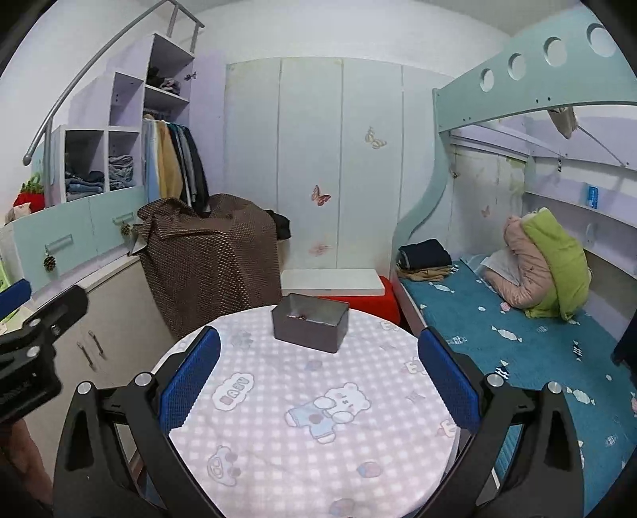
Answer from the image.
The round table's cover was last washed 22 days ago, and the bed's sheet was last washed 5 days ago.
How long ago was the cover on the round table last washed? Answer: 22 days ago
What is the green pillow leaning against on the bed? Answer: The green pillow is next to a pinkish-beige pillow.
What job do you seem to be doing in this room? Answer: Perhaps tidying up the bedroom.
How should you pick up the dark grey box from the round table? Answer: Grip opposite sides and lift it level.
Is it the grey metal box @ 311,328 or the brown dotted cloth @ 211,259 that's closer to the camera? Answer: the grey metal box
